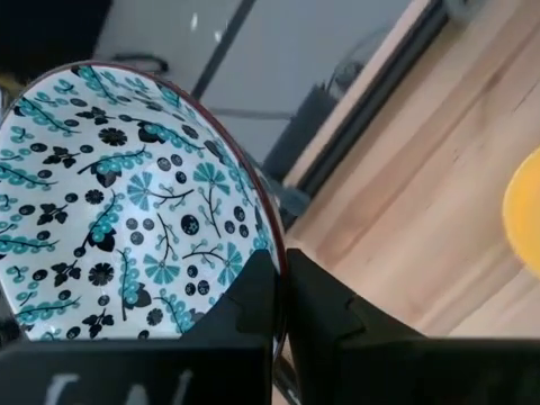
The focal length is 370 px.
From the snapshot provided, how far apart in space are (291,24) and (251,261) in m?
1.44

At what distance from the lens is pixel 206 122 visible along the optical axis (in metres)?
0.10

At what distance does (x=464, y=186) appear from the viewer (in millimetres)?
330

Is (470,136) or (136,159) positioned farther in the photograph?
(470,136)

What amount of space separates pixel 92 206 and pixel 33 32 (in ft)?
6.65

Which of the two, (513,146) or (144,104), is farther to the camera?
(513,146)

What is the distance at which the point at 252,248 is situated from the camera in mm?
134

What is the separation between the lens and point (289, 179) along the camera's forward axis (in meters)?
0.40

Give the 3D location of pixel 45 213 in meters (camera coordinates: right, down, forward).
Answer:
(-0.095, 0.004, 0.148)

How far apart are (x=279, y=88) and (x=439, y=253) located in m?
1.16

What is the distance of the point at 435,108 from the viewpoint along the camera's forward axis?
0.34m

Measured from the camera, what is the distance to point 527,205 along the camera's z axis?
30.1 centimetres

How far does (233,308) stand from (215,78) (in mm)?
1589

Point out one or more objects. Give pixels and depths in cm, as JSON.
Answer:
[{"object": "blue-patterned mini bowl", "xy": [126, 208], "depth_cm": 15.7}]

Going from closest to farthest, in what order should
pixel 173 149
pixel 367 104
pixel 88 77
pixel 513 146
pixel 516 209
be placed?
1. pixel 88 77
2. pixel 173 149
3. pixel 516 209
4. pixel 513 146
5. pixel 367 104

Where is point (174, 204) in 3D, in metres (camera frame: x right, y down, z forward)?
(-0.041, 0.001, 0.153)

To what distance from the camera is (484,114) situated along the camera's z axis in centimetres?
32.4

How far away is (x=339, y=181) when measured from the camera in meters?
0.39
